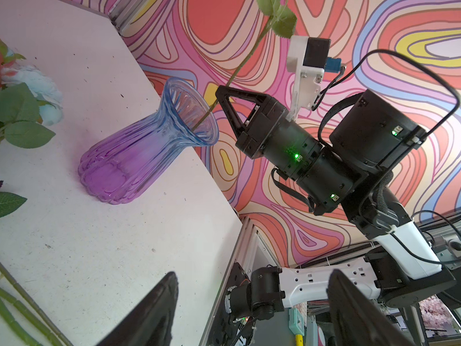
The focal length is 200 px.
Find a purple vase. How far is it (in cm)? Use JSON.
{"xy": [122, 164], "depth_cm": 29.5}
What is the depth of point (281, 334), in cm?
61.3
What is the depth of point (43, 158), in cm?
29.0
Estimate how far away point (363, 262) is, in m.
0.409
